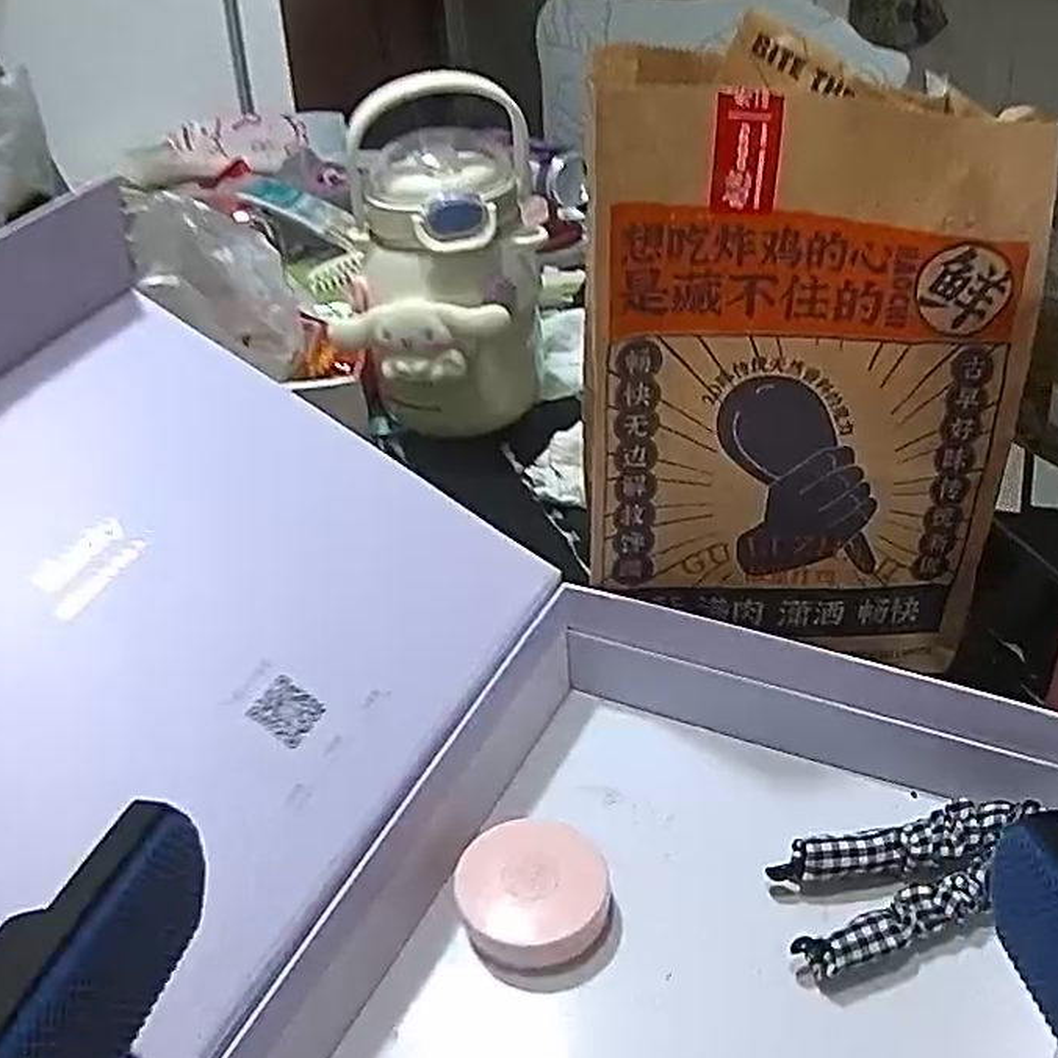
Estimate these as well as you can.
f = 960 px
Input: If the round pink compact and the cream character kettle swapped places, would the round pink compact end up closer to the camera than it is now?
Output: no
Input: Could the robot's hand more easily wrap fully around the cream character kettle than around the round pink compact?
Output: no
Input: If a ripple spread out evenly in all directions from the camera, which object would it pass first, the cream character kettle or the round pink compact?
Output: the round pink compact
Input: Moving the lavender box near (41, 565) which way, left or right, would make it less off-centre in the picture?
Output: right
